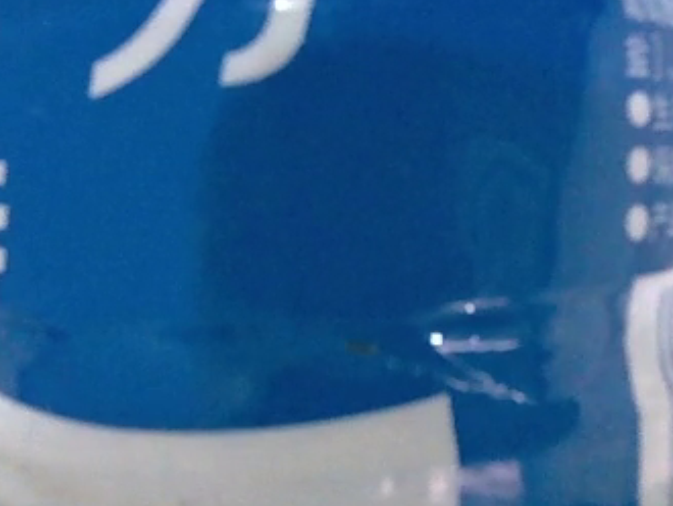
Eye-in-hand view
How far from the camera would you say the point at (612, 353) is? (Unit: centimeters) 6.4 centimeters
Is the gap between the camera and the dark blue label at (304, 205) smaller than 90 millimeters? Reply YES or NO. YES
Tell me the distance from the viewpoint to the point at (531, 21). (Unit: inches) 2.2 inches
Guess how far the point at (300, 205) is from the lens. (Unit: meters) 0.054 meters
